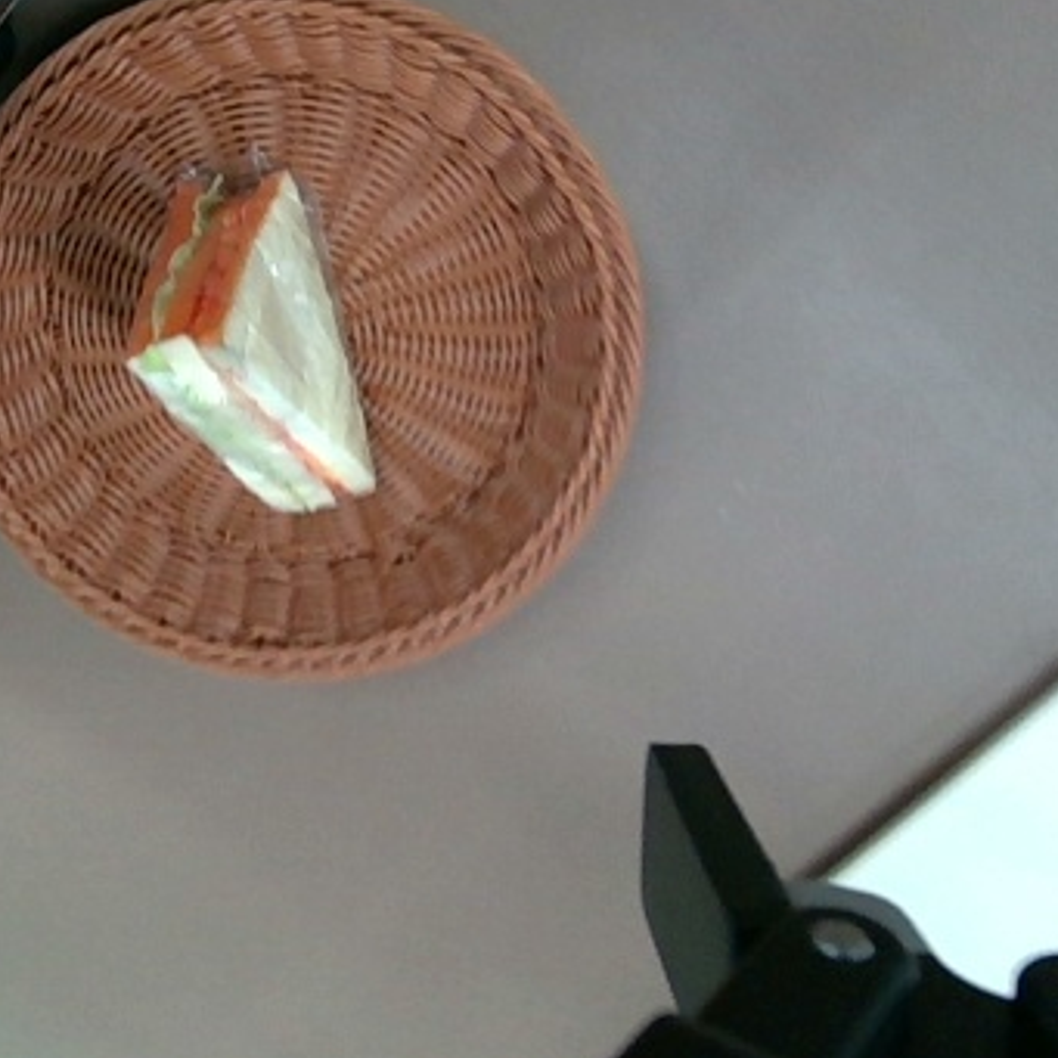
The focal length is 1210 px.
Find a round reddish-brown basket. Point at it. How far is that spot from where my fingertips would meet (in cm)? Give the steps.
Where the fingertips would meet: at (300, 761), depth ≈ 16.3 cm
Round reddish-brown basket: at (535, 457), depth ≈ 52.4 cm
Ahead = object depth - fingertip depth = 52.4 - 16.3 = 36.1 cm
Right of the fingertips ≈ 7.5 cm
Down from the fingertips ≈ -1.7 cm
Straight-line distance = √(ahead² + right² + down²) = √(36.1² + 7.5² + (-1.7)²) = 36.9 cm
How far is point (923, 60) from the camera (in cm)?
50.5
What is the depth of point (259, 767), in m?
0.60
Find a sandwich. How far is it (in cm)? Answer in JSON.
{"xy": [249, 342], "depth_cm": 42.7}
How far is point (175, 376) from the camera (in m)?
0.43
